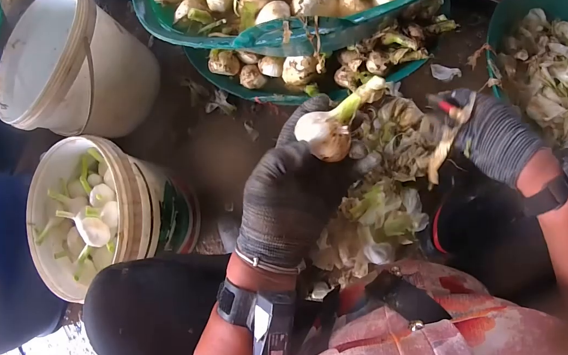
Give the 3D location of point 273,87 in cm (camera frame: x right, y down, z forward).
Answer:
(-2.4, -16.6, 61.0)

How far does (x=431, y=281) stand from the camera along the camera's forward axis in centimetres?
32.9

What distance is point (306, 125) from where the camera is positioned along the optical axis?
300 millimetres

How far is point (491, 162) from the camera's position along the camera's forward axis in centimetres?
27.8

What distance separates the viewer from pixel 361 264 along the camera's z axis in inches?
25.91

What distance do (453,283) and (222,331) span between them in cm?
25.3

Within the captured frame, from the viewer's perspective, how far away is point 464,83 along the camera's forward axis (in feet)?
2.226

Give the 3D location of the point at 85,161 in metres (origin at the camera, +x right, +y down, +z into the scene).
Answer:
(-0.421, -0.044, 0.619)

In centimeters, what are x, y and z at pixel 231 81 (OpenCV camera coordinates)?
(-10.4, -18.3, 62.1)

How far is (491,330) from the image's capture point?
0.192m

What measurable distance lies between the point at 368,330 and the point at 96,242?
464 millimetres

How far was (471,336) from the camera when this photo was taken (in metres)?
0.195

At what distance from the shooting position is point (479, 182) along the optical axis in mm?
530

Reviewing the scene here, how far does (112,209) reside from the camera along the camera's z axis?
1.792 ft
